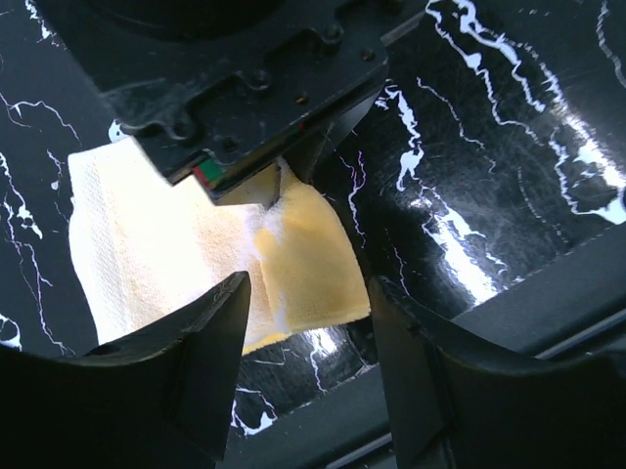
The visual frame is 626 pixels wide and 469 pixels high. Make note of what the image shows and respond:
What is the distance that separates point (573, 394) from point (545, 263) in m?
0.161

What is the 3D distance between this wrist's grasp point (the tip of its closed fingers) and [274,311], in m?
0.025

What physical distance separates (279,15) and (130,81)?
0.035 meters

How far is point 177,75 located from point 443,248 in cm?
15.0

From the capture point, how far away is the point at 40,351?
249 mm

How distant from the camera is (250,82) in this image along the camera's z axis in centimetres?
8.2

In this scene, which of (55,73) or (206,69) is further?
(55,73)

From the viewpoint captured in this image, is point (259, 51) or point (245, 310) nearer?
point (259, 51)

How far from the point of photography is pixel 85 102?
0.236 m

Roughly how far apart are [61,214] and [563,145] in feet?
0.946

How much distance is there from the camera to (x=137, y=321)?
0.204 metres

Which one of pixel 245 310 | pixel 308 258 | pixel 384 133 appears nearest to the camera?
pixel 245 310

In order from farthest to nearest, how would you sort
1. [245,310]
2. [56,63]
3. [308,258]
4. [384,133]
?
1. [56,63]
2. [384,133]
3. [308,258]
4. [245,310]

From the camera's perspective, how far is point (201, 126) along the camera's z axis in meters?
0.084

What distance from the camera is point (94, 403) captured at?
0.162ft

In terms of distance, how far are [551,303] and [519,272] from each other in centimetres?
2.1

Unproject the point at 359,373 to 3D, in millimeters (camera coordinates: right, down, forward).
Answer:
(24, 72, 202)

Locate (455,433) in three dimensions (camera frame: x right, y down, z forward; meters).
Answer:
(0.025, 0.034, 0.066)

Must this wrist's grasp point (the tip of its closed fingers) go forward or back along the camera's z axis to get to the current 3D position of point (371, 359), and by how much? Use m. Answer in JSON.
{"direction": "forward", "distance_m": 0.051}

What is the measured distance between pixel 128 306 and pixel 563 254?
0.222 meters

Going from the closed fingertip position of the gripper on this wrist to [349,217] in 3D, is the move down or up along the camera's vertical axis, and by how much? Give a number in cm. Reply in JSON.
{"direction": "up", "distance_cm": 3.0}

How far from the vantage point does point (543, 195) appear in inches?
7.08

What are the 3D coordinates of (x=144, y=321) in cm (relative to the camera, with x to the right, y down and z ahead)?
(-9.1, 4.5, 20.3)

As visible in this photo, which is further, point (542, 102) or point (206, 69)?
point (542, 102)

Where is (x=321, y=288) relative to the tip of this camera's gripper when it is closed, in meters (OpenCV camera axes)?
(0.005, 0.002, 0.014)

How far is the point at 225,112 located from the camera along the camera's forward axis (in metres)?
0.085

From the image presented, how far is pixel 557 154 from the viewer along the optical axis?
0.178m
